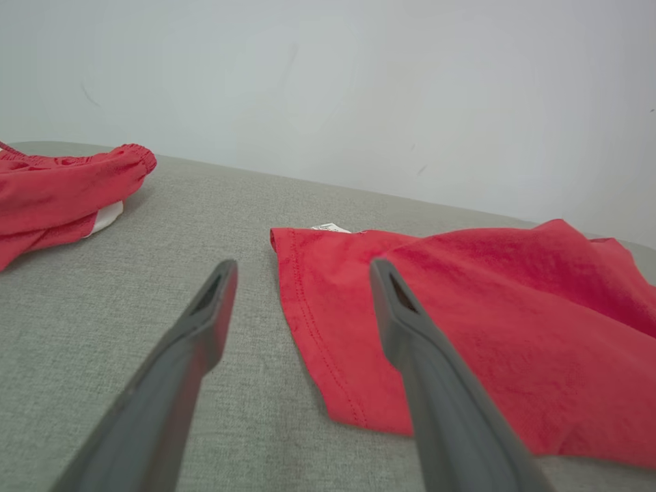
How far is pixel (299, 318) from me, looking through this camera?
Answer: About 20.1 cm.
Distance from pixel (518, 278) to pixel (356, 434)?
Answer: Close to 16.6 cm.
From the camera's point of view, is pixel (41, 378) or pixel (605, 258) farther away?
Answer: That would be pixel (605, 258).
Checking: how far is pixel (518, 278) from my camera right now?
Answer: Looks like 25.1 cm.
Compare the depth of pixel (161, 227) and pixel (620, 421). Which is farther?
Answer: My answer is pixel (161, 227).
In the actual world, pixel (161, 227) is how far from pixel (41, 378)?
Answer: Best guess: 12.8 cm.
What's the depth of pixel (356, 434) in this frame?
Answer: Depth: 16.1 cm.
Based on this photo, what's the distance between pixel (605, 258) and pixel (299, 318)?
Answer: 22.4 cm
